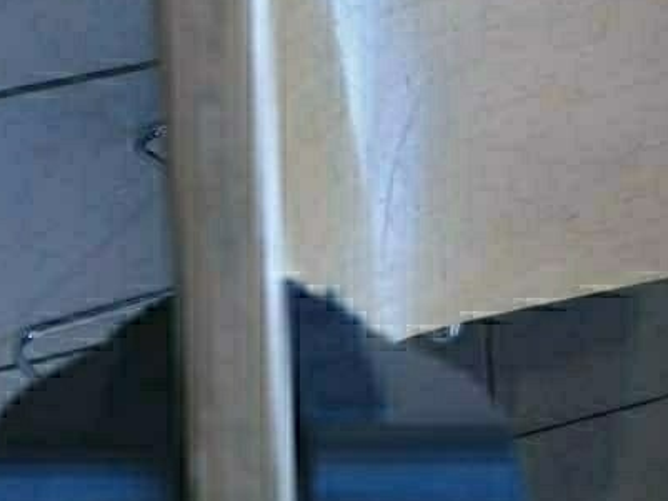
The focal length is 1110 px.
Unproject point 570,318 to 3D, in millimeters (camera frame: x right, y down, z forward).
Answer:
(256, 74, 1200)

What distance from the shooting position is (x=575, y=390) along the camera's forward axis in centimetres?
126.4

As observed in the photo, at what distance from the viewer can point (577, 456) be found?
132.7 centimetres

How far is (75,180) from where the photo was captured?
0.971 meters

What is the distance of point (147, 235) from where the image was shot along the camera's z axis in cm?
102.0

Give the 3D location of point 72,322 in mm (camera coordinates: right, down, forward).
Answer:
(-255, 70, 1060)

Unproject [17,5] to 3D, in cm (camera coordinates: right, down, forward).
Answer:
(-25.2, -19.6, 86.8)

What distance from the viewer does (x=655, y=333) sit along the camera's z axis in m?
1.254

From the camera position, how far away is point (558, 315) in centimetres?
120.4

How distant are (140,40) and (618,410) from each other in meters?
0.730

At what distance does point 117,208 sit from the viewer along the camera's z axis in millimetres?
996

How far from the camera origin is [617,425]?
1.317m

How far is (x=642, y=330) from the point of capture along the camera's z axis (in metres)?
1.244
